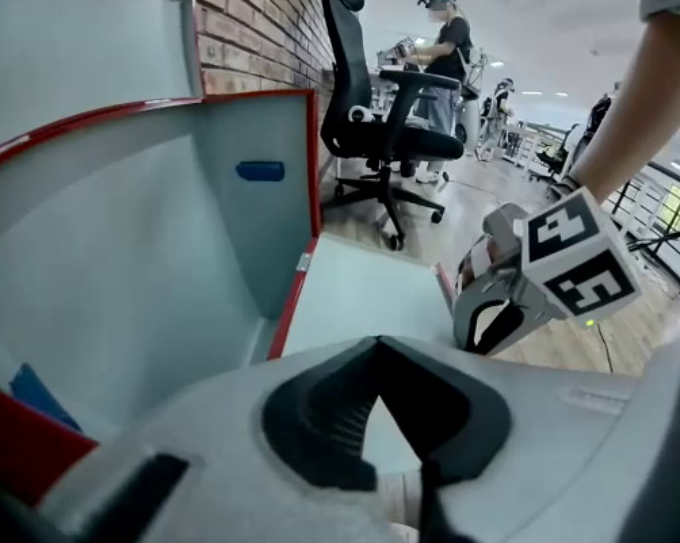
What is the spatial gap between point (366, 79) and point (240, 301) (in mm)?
1039

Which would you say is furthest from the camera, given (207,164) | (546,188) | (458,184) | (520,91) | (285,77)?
(520,91)

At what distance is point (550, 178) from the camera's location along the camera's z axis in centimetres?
197.0

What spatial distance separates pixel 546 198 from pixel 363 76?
2512 mm

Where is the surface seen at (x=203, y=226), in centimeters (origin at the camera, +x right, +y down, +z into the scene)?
(-22.2, -6.5, 30.1)

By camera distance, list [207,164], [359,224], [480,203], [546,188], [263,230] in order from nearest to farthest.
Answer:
[207,164] → [263,230] → [359,224] → [480,203] → [546,188]

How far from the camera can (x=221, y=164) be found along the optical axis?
0.900 feet

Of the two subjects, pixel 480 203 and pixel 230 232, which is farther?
pixel 480 203

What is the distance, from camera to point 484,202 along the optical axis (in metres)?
1.265

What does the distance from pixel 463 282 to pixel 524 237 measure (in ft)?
0.237

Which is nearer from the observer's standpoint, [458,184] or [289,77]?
[289,77]

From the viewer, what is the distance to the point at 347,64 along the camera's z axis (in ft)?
1.590

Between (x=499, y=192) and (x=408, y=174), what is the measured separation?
1.368 m

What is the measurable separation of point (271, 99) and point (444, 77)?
506mm

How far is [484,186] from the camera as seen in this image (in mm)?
1568

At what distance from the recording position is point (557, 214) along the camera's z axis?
0.096 metres

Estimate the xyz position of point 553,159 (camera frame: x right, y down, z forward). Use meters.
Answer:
(2.979, -1.482, 1.651)

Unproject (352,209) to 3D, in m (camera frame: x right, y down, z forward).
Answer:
(0.066, -0.336, 1.064)

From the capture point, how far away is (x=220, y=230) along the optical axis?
345mm

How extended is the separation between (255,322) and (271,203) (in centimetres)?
33.3

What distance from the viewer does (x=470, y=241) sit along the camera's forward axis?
34.62 inches

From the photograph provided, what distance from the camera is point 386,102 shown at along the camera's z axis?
40.59 inches
